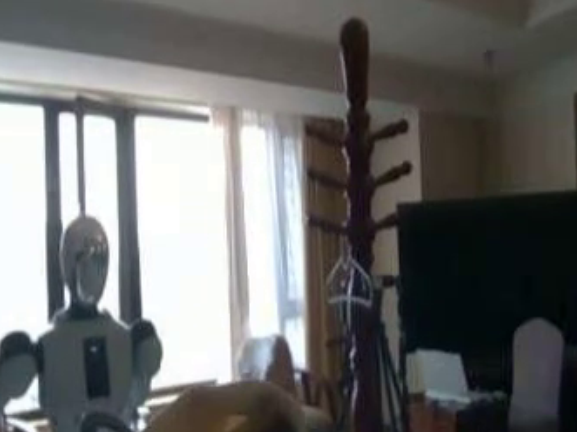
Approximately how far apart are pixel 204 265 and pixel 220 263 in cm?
14.6

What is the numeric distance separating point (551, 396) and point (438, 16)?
2.264 metres

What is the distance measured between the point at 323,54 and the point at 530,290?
6.995 feet

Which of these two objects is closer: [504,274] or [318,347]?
[504,274]

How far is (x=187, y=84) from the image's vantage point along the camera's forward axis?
4.145 m

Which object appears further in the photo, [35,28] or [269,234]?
[269,234]

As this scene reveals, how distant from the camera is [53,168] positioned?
4.406 meters

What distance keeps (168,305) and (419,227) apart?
220.9cm

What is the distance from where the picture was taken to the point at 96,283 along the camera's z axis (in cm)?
181.0

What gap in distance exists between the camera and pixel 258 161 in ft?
17.666

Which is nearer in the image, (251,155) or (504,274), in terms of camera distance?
(504,274)

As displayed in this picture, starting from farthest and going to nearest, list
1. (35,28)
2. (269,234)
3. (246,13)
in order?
(269,234) > (246,13) > (35,28)

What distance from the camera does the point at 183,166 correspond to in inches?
201.18

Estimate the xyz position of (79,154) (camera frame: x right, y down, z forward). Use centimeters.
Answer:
(-170.3, -37.5, 454.8)

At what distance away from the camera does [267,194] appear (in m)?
5.378

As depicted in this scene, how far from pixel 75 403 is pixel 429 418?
118.12 inches

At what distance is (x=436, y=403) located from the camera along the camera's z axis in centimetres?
414.8

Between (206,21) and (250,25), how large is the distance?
12.34 inches

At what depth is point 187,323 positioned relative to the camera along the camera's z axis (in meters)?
4.987

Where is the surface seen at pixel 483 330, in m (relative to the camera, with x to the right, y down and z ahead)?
(1.553, 0.687, 4.527)

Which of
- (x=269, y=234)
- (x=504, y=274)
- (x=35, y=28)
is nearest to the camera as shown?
(x=35, y=28)

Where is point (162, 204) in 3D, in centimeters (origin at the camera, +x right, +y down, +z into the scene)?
(-111.7, -7.3, 497.4)

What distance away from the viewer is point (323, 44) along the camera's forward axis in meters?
4.470
